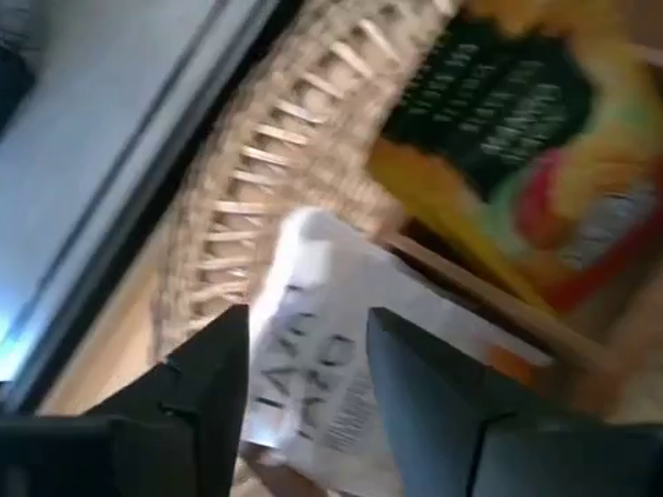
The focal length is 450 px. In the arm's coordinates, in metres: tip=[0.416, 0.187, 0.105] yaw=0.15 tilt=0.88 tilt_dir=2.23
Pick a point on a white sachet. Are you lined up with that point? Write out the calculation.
White sachet: at (312, 344)
Where the gripper would land, going straight down: (348, 343)
Offset right in the picture ≈ -0.009 m
Offset up in the picture ≈ 0.000 m
Picture right, in the arm's axes = (cos(yaw), sin(yaw)) = (cos(0.15), sin(0.15)) = (0.989, 0.149)
Picture up, in the arm's axes = (-sin(yaw), cos(yaw)) = (-0.149, 0.989)
Move = offset right × picture right + offset up × picture up = -0.009 × (0.989, 0.149) + 0.000 × (-0.149, 0.989) = (-0.009, -0.001) m
Target = tip + move = (0.416, 0.187) + (-0.009, -0.001) = (0.407, 0.186) m
Length of the move = √((-0.009)² + (-0.001)²) = 0.009 m
Lined up (within 0.02 m)? 0.009 < 0.02, so yes
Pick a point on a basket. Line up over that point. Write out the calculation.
Basket: at (286, 152)
Where the gripper would land, going straight down: (348, 343)
Offset right in the picture ≈ -0.051 m
Offset up in the picture ≈ 0.117 m
Picture right, in the arm's axes = (cos(yaw), sin(yaw)) = (cos(0.15), sin(0.15)) = (0.989, 0.149)
Picture up, in the arm's axes = (-sin(yaw), cos(yaw)) = (-0.149, 0.989)
Move = offset right × picture right + offset up × picture up = -0.051 × (0.989, 0.149) + 0.117 × (-0.149, 0.989) = (-0.068, 0.108) m
Target = tip + move = (0.416, 0.187) + (-0.068, 0.108) = (0.348, 0.295) m
Length of the move = √((-0.068)² + 0.108²) = 0.128 m
Lined up before the move (within 0.02 m)? 0.128 ≥ 0.02, so no
